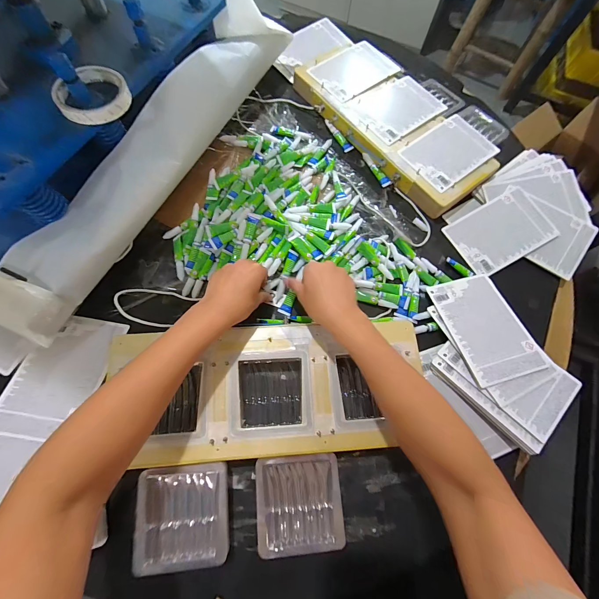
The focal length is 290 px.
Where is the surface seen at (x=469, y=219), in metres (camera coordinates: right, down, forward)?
(0.315, -0.147, 0.536)

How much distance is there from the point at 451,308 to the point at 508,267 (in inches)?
5.88

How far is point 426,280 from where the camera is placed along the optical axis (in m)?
0.487

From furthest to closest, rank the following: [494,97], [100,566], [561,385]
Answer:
[494,97] > [561,385] > [100,566]

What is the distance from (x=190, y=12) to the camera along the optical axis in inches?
18.85

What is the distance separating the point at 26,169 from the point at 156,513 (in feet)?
1.430

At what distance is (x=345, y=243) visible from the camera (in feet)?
1.582

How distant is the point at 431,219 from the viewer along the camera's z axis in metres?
0.534

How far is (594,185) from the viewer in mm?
1181

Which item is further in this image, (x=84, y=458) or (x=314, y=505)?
(x=314, y=505)

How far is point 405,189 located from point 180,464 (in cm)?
56.7

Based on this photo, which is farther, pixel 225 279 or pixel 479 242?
pixel 479 242

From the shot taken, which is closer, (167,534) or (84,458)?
(84,458)

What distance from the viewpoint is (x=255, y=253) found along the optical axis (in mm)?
473

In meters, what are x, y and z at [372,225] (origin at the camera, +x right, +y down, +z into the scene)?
(0.134, -0.135, 0.531)

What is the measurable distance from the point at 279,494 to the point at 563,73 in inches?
104.10

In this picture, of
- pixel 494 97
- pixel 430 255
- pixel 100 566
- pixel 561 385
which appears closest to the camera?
pixel 100 566

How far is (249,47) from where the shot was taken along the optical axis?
533 mm

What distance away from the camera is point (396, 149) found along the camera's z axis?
21.53 inches

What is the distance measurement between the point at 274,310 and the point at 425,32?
2313mm

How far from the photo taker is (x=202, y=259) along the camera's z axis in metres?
0.459

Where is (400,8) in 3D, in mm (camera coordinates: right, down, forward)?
(637, -1819, 1855)

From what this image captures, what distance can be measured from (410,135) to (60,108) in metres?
0.552
